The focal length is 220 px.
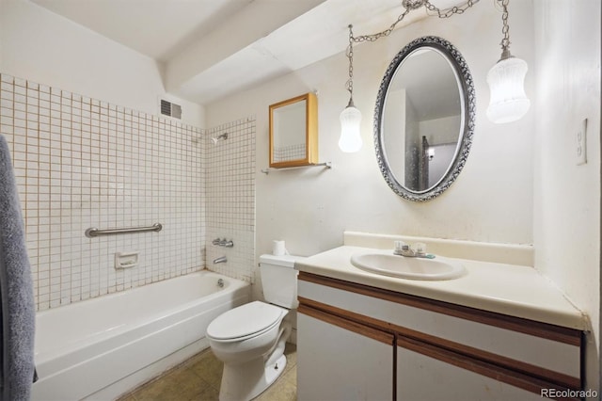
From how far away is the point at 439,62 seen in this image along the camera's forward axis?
3.91ft

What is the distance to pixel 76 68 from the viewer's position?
5.29ft

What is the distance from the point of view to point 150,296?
6.34ft

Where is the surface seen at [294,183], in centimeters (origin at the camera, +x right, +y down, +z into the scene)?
(-5, -14, 175)

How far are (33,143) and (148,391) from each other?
1703 mm

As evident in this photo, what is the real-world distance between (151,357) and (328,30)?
89.9 inches

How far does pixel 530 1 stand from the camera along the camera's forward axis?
3.22ft

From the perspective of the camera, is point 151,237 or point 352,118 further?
point 151,237

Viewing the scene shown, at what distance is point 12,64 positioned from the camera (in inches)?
53.9

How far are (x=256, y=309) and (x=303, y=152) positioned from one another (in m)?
1.12

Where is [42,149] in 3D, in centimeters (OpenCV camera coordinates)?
(-169, -34, 147)

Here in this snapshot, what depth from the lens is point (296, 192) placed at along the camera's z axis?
1740 millimetres

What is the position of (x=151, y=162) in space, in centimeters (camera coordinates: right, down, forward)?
(-133, -34, 201)

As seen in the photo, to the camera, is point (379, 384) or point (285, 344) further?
point (285, 344)

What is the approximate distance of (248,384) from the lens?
127cm

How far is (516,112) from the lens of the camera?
0.91 meters

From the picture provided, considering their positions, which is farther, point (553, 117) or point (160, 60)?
point (160, 60)

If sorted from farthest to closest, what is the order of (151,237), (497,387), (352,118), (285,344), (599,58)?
1. (151,237)
2. (285,344)
3. (352,118)
4. (497,387)
5. (599,58)

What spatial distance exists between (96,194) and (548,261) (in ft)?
8.55

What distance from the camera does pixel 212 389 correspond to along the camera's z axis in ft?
4.42

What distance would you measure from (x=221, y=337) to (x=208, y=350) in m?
0.77

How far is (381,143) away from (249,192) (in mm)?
1188

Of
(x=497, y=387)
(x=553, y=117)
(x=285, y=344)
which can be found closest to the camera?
(x=497, y=387)
